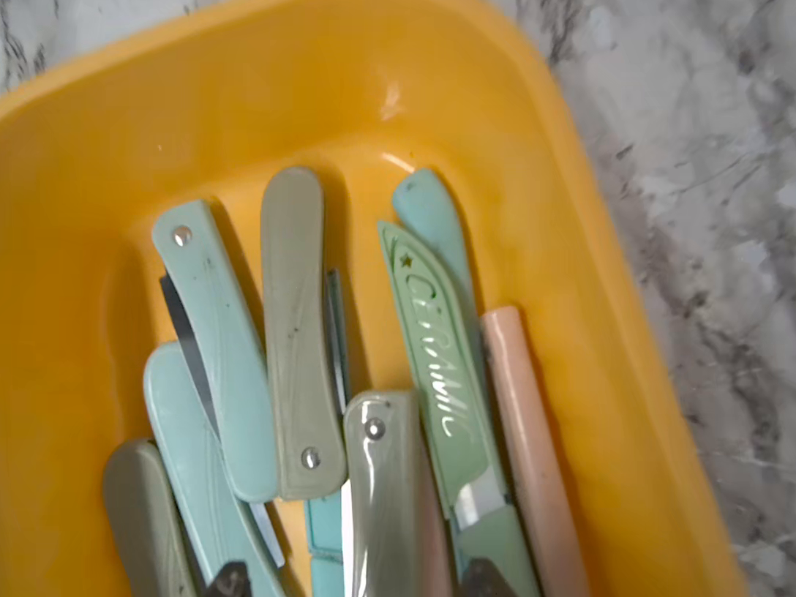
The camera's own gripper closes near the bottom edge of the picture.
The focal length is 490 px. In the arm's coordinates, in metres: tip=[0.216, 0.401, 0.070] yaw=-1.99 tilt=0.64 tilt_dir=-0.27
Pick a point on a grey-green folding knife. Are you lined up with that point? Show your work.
Grey-green folding knife: at (379, 522)
Where the gripper would land if lowered straight down: (362, 533)
Gap right in the image ≈ 0.005 m
Gap up in the image ≈ 0.003 m
Image right, in the arm's axes = (cos(yaw), sin(yaw)) = (cos(-1.99), sin(-1.99)) = (-0.407, -0.913)
Image up, in the arm's axes = (-sin(yaw), cos(yaw)) = (0.913, -0.407)
Move = gap right × image right + gap up × image up = 0.005 × (-0.407, -0.913) + 0.003 × (0.913, -0.407) = (0.001, -0.006) m
Goal = tip + move = (0.216, 0.401) + (0.001, -0.006) = (0.217, 0.395) m
Length of the move = √(0.001² + (-0.006)²) = 0.006 m
Lined up (within 0.02 m)? 0.006 < 0.02, so yes
